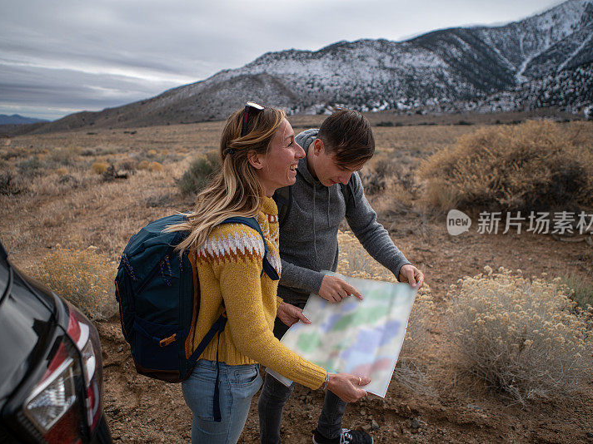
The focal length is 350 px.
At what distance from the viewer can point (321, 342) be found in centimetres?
155

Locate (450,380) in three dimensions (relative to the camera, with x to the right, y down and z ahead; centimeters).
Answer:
(124, 127, 282)

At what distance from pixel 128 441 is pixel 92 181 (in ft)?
29.2

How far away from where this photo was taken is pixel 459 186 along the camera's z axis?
20.6 feet

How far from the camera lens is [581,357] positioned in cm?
246

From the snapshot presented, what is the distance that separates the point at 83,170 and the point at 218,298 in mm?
12100

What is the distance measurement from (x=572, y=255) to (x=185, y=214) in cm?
575

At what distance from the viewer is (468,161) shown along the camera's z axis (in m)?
6.60

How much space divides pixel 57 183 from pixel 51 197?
112 cm

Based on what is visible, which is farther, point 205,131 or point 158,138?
point 205,131

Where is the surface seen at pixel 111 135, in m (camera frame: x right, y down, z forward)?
(-21.72, -10.12, 41.45)

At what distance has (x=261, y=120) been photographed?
1.30m

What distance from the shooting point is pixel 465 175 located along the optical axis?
6469 millimetres

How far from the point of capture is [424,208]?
21.4 feet

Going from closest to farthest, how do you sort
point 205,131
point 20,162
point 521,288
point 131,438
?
point 131,438 < point 521,288 < point 20,162 < point 205,131

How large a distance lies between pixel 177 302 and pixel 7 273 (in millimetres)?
444

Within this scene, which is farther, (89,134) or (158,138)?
(89,134)

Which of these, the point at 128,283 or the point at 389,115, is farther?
the point at 389,115

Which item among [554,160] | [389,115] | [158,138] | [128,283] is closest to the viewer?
[128,283]

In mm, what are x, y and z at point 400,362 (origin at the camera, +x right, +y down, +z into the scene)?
(872, 1179, 2961)

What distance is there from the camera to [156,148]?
76.1 ft

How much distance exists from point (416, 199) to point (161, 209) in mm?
5154

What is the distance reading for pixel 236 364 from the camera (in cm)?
127
